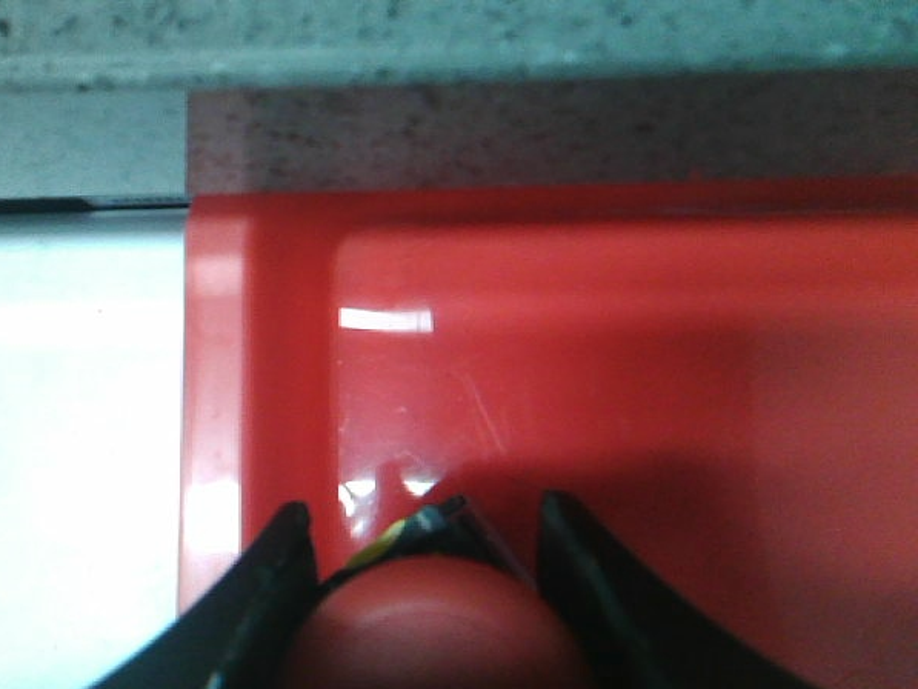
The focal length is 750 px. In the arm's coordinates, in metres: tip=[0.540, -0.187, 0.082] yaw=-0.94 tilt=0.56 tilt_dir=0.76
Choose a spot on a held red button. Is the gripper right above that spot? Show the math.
Held red button: at (435, 654)
Going straight down, the gripper lands at: (435, 557)
Gap right in the picture ~ 0.001 m
Gap up in the picture ~ -0.008 m
Picture right, in the arm's axes = (cos(yaw), sin(yaw)) = (cos(-0.94), sin(-0.94)) = (0.590, -0.808)
Picture up, in the arm's axes = (-sin(yaw), cos(yaw)) = (0.808, 0.590)
Move = gap right * picture right + gap up * picture up = 0.001 * (0.590, -0.808) + (-0.008) * (0.808, 0.590) = (-0.006, -0.006) m
Target = tip + move = (0.540, -0.187) + (-0.006, -0.006) = (0.534, -0.193) m
Length of the move = sqrt((-0.006)**2 + (-0.006)**2) = 0.008 m
Lined up (within 0.02 m)? 0.008 < 0.02, so yes
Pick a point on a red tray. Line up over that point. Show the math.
Red tray: at (625, 340)
Going straight down, the gripper lands at: (435, 557)
Gap right in the picture ~ 0.039 m
Gap up in the picture ~ 0.042 m
Picture right, in the arm's axes = (cos(yaw), sin(yaw)) = (cos(-0.94), sin(-0.94)) = (0.590, -0.808)
Picture up, in the arm's axes = (-sin(yaw), cos(yaw)) = (0.808, 0.590)
Move = gap right * picture right + gap up * picture up = 0.039 * (0.590, -0.808) + 0.042 * (0.808, 0.590) = (0.057, -0.007) m
Target = tip + move = (0.540, -0.187) + (0.057, -0.007) = (0.597, -0.194) m
Length of the move = sqrt(0.057**2 + (-0.007)**2) = 0.057 m
Already lined up (within 0.02 m)? 0.057 >= 0.02, so no
